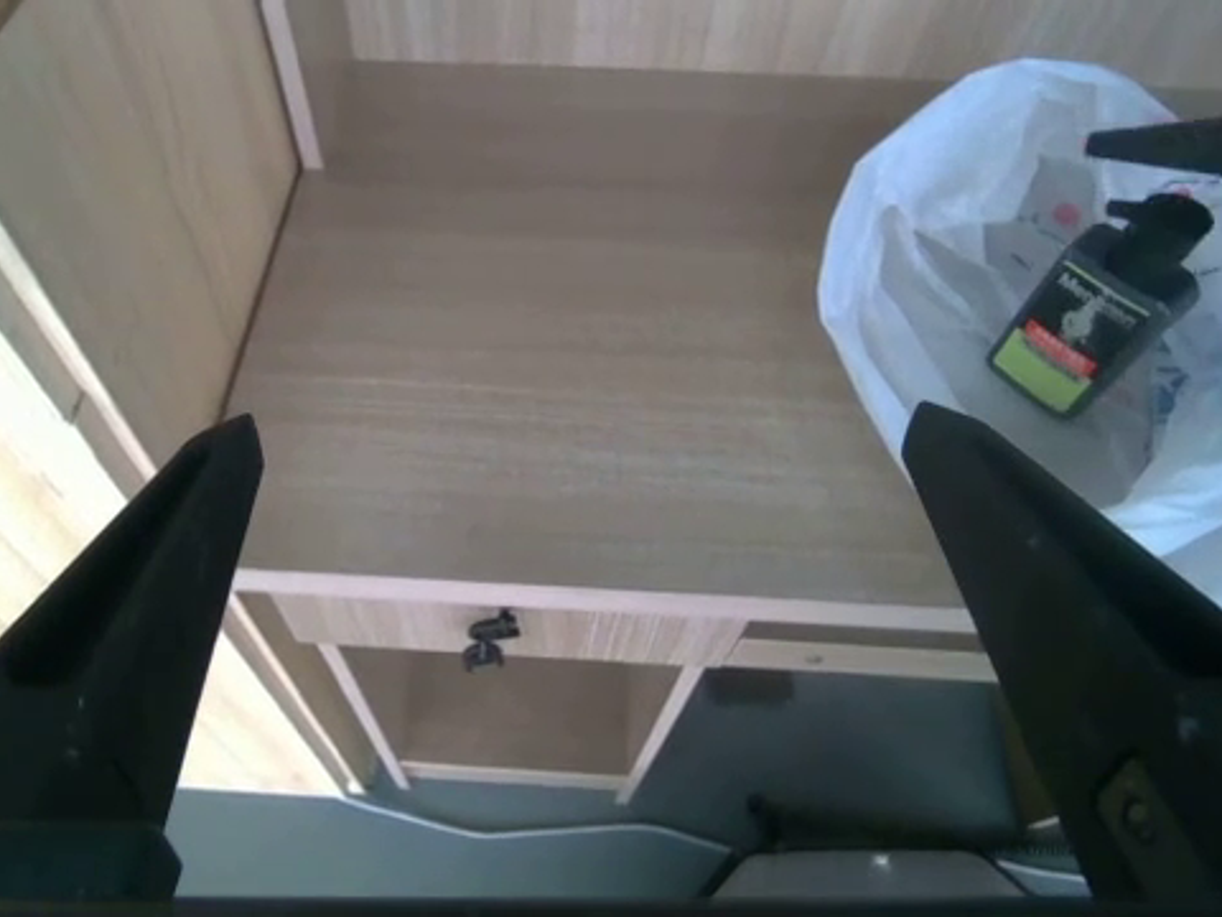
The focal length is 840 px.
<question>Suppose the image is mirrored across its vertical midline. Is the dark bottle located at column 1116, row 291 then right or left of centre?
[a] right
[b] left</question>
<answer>b</answer>
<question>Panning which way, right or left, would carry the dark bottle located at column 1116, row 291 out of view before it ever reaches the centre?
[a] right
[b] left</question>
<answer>b</answer>
